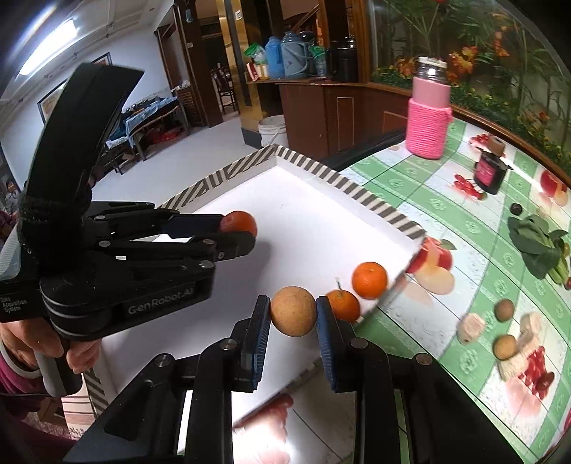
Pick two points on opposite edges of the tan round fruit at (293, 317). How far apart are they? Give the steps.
True size ~ 2.7 cm
Endpoints: (293, 286), (293, 336)
Apparent size = 336 - 286 = 50 px
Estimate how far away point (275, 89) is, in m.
1.568
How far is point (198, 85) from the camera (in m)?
2.487
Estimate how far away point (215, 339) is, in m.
0.161
